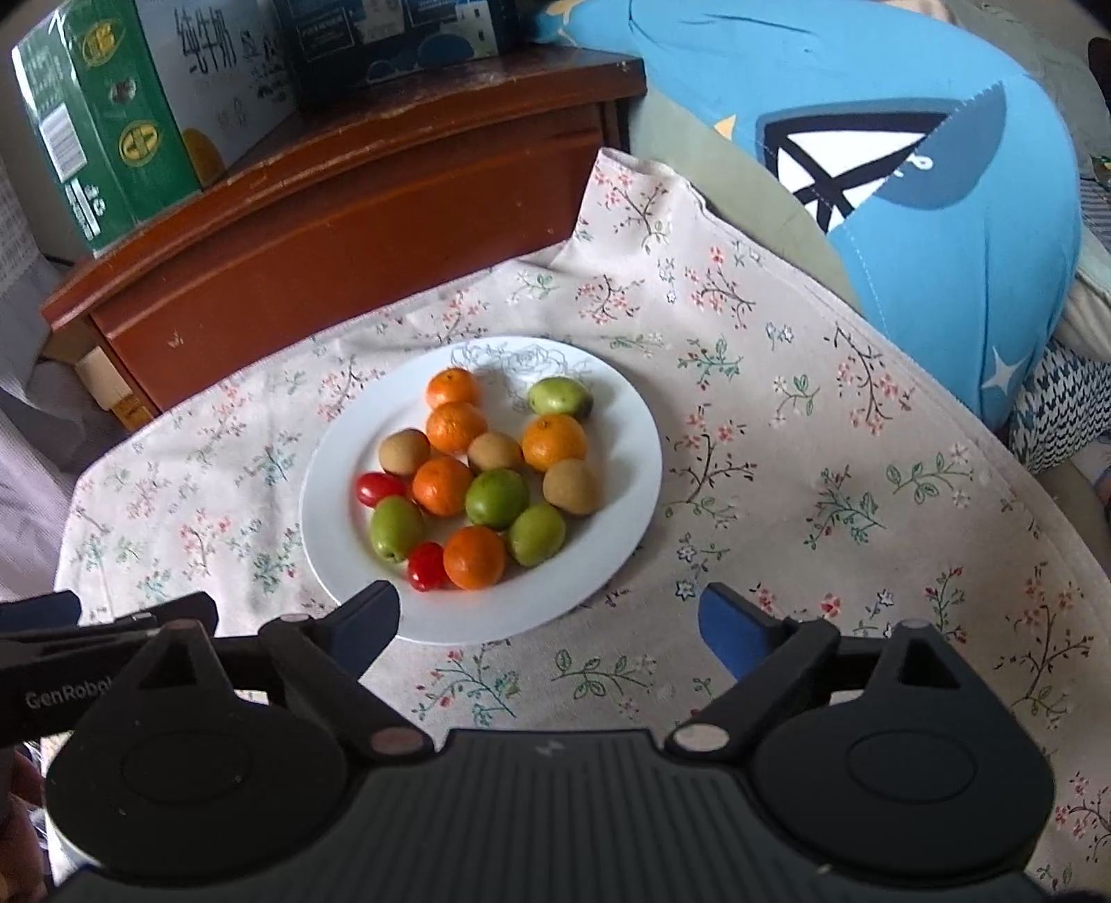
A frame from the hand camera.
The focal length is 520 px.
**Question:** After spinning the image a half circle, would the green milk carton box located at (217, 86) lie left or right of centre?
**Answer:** right

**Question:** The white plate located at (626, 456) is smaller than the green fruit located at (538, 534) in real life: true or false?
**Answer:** false

